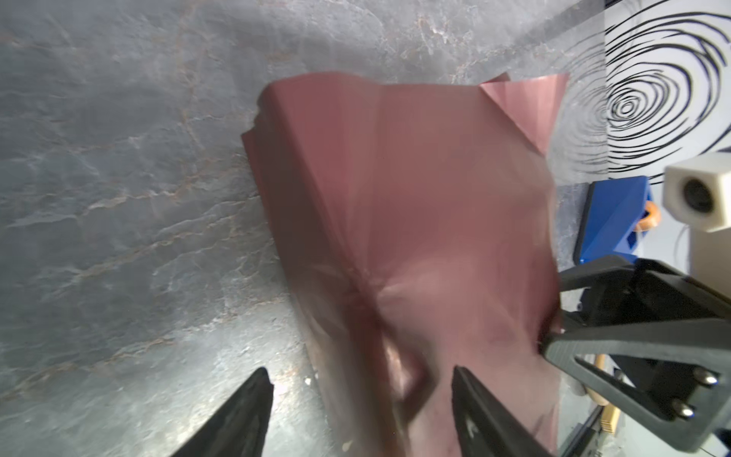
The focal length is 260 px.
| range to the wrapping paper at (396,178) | 94 mm |
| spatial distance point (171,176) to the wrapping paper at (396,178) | 103 mm |
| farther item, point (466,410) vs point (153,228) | point (153,228) |
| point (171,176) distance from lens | 117 mm |
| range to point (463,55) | 242 mm |
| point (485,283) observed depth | 119 mm |
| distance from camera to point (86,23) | 102 mm |
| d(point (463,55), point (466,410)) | 271 mm |
